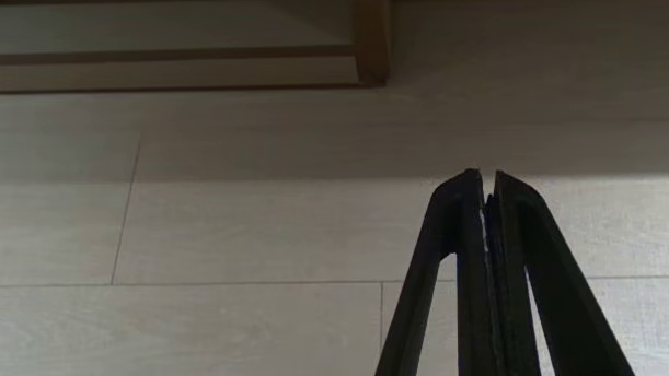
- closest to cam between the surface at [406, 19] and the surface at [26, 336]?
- The surface at [26, 336].
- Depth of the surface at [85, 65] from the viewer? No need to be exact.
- 0.86 m.
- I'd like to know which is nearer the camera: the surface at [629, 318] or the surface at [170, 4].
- The surface at [629, 318].
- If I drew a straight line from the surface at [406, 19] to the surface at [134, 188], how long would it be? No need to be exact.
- 0.39 m.
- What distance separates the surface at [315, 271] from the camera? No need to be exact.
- 0.76 m.
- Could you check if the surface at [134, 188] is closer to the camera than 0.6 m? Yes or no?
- No.
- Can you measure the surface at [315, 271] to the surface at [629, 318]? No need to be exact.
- 0.33 m.
